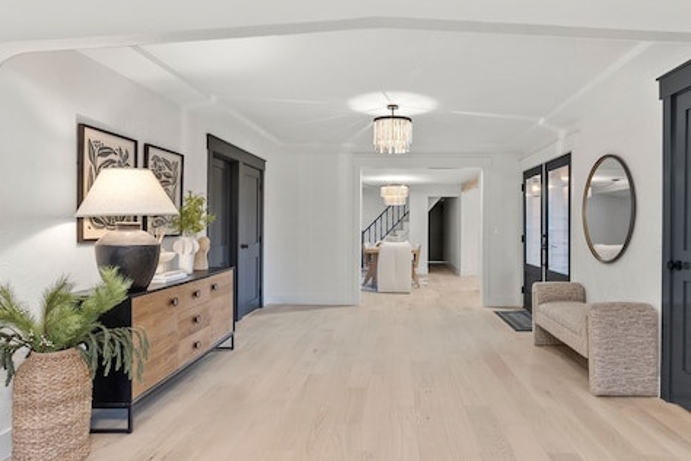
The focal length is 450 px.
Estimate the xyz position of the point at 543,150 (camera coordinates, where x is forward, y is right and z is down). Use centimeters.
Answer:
(587, 267, -107)

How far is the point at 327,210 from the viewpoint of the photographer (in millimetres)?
7023

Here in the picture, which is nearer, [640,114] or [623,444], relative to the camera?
[623,444]

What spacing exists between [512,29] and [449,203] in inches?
489

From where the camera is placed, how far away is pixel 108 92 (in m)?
3.39

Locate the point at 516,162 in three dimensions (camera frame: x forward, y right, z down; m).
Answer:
(6.84, 2.68, -1.06)

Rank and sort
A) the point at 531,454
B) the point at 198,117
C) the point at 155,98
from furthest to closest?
the point at 198,117 → the point at 155,98 → the point at 531,454

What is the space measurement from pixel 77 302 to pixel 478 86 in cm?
323

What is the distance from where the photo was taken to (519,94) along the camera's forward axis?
154 inches

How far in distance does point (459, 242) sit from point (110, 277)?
1030 cm

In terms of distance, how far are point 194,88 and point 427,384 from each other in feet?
10.0

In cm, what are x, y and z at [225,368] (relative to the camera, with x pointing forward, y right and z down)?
(395, -100, 116)

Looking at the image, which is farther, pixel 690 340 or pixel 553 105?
pixel 553 105

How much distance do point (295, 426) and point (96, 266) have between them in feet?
5.49

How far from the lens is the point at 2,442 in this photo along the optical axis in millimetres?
2507

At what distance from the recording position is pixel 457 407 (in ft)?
9.56

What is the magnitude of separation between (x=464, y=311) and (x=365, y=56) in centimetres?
435

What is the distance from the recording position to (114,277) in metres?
2.48

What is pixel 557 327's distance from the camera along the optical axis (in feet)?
12.9

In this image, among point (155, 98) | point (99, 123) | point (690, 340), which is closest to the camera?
point (690, 340)

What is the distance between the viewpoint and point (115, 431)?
2770 millimetres

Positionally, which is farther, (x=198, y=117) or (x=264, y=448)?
(x=198, y=117)

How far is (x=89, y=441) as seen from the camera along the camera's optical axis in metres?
2.52
